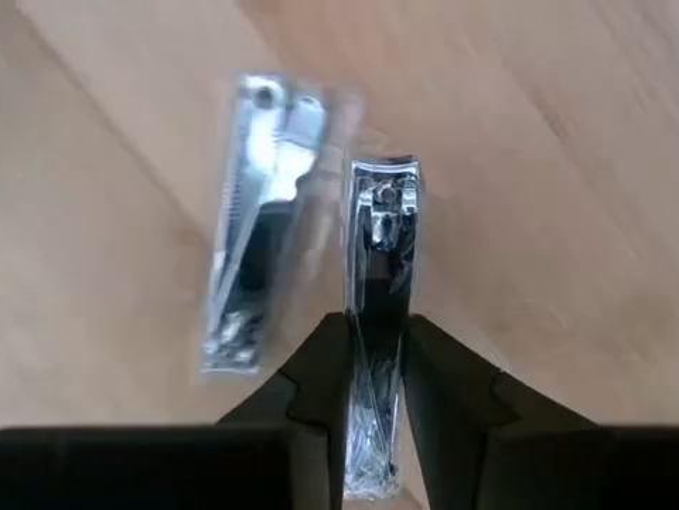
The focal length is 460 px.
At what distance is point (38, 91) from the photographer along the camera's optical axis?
4.76 inches

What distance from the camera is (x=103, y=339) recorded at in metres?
0.13

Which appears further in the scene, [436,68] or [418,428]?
[436,68]

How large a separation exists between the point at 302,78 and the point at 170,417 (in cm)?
10.2

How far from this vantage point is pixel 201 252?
12.6 centimetres

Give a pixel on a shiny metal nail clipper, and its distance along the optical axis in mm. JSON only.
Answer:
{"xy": [381, 285], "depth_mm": 97}

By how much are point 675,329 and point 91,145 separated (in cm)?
16.9

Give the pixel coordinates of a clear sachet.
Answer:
(258, 213)

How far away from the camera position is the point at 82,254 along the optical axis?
0.413ft

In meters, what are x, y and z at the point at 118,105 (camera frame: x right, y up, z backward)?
(-0.059, 0.040, -0.121)

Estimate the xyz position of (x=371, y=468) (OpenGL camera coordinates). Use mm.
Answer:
(7, -50, -106)

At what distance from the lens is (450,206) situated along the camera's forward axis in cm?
12.4

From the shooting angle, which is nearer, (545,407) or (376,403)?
(545,407)

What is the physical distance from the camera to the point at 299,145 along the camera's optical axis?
0.12m

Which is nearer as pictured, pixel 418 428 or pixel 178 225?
pixel 418 428

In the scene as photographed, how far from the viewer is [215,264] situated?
0.12 meters

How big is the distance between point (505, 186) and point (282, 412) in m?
0.09

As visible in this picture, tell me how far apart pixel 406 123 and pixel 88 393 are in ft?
0.39

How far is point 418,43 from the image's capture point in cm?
12.0
